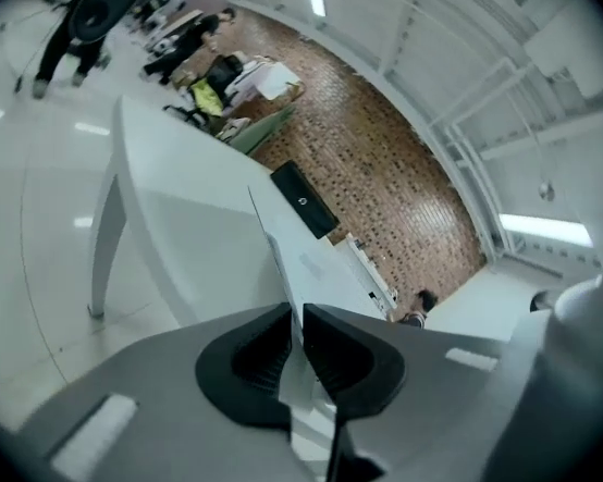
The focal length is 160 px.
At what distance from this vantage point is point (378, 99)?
1684 millimetres

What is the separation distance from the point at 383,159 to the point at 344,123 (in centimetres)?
71.6

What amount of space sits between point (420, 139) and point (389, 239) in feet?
4.747

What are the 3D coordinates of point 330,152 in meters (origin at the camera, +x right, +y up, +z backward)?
(0.392, 1.168, -1.983)

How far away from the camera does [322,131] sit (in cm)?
193.6

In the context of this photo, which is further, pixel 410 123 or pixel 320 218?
pixel 410 123

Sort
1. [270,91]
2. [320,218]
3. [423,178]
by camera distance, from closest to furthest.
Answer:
[320,218], [270,91], [423,178]

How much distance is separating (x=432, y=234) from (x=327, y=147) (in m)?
1.872

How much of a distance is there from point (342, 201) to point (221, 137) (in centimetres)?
175.8

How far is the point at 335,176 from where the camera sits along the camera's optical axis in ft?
6.678

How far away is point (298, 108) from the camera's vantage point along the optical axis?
75.58 inches

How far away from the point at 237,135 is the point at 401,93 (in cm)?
237.4

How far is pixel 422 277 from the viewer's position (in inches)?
81.39

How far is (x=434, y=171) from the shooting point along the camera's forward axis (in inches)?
68.66

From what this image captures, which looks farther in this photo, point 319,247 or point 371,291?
point 371,291

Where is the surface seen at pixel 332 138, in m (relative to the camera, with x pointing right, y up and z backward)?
(0.426, 1.363, -1.935)

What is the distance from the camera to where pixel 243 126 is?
1.654 meters

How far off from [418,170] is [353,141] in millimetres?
951

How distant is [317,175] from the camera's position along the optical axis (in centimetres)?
208.1

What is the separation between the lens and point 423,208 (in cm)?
188.1

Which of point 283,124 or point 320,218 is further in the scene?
point 283,124

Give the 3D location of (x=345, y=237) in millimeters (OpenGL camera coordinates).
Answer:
(590, 40, -2159)

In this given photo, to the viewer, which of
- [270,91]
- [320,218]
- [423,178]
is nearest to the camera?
[320,218]
